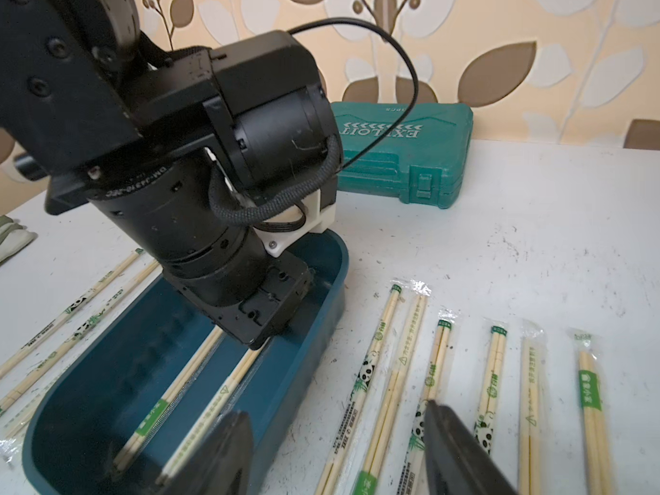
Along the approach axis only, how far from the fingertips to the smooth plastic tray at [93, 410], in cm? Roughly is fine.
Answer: 11 centimeters
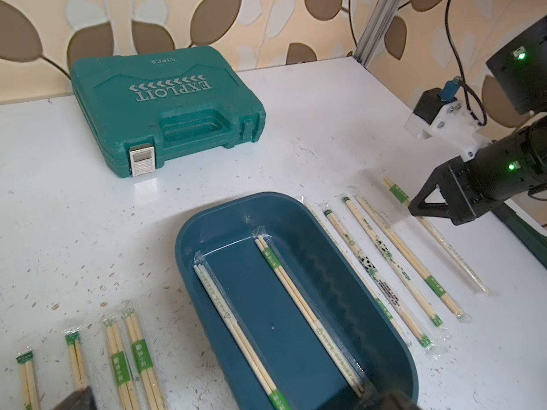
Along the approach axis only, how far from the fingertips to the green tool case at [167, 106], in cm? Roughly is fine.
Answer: 38 centimeters
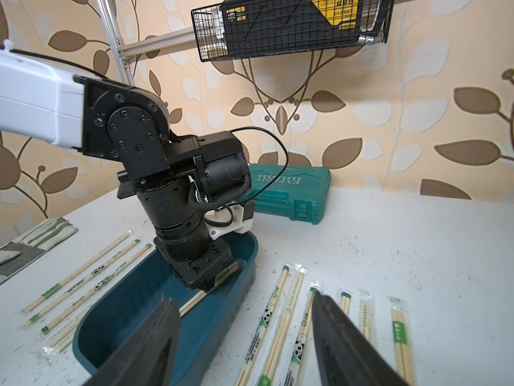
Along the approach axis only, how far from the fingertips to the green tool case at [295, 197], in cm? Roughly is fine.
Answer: 36 centimeters
